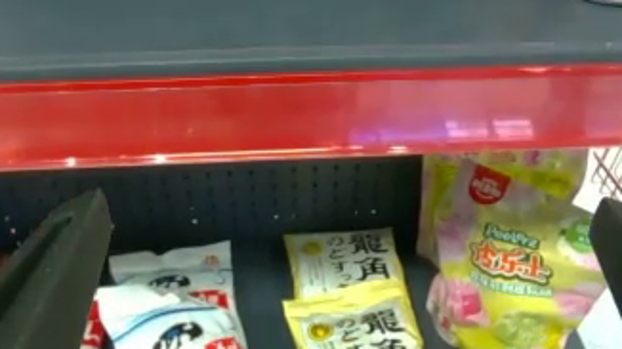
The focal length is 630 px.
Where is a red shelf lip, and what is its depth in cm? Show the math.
Position in the image: (132, 121)
Edges: (304, 72), (307, 158)
Size in pixels = √((307 - 304)² + (158 - 72)²) = 86 px
Real size ≈ 3.9 cm
Distance = focal length · real size / size in pixels = 630 · 3.9 / 86 = 28.6 cm
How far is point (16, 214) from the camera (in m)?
0.69
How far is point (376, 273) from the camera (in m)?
0.69
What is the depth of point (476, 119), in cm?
29.5
